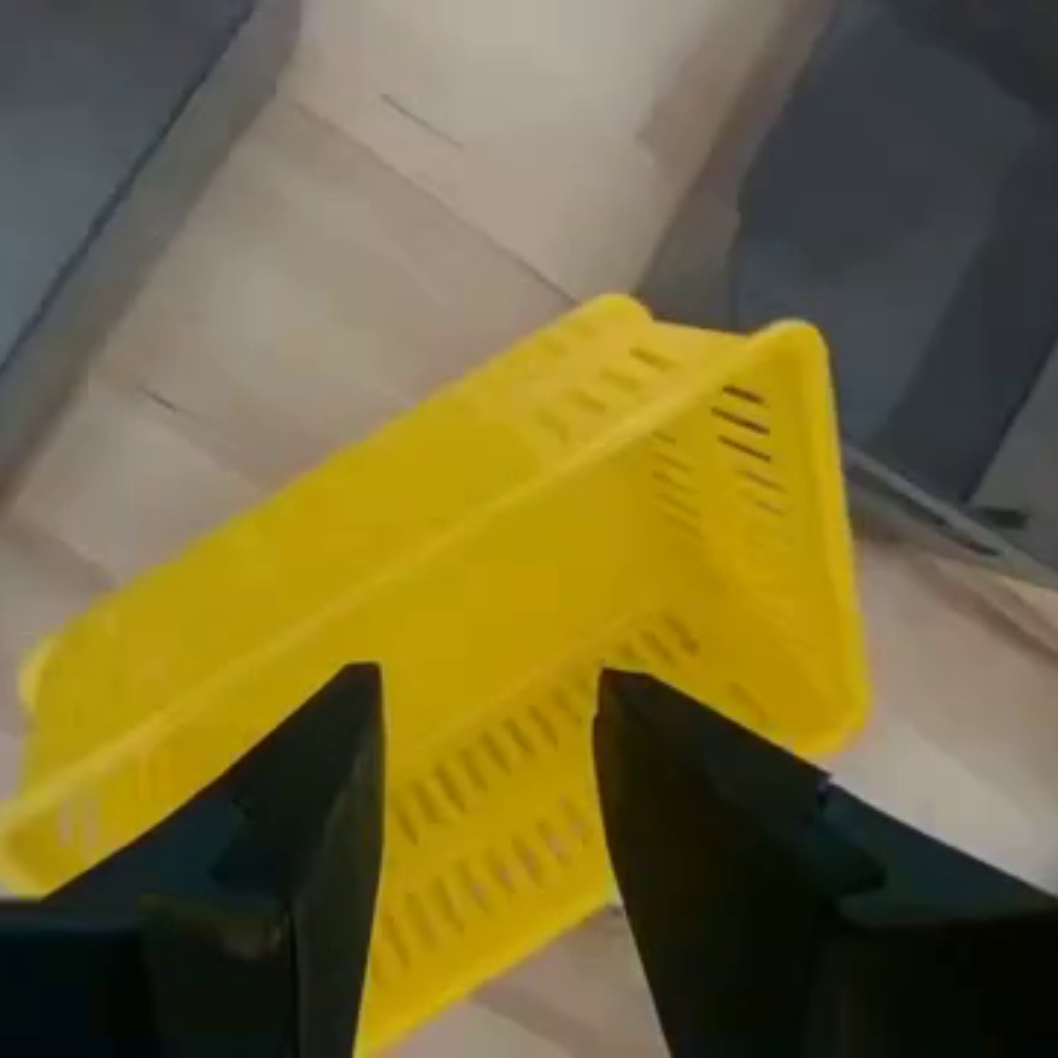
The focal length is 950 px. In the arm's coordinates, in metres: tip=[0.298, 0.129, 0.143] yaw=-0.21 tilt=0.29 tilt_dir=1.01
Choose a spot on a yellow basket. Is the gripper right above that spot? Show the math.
Yellow basket: pixel (477, 630)
Going straight down, the gripper lands at: (391, 552)
Gap right in the image ≈ 0.023 m
Gap up in the image ≈ -0.021 m
Image right, in the arm's axes = (cos(yaw), sin(yaw)) = (cos(-0.21), sin(-0.21)) = (0.978, -0.208)
Image up, in the arm's axes = (-sin(yaw), cos(yaw)) = (0.208, 0.978)
Move = gap right × image right + gap up × image up = 0.023 × (0.978, -0.208) + (-0.021) × (0.208, 0.978) = (0.018, -0.025) m
Target = tip + move = (0.298, 0.129) + (0.018, -0.025) = (0.316, 0.104) m
Length of the move = √(0.018² + (-0.025)²) = 0.031 m
Lined up (within 0.02 m)? 0.031 ≥ 0.02, so no
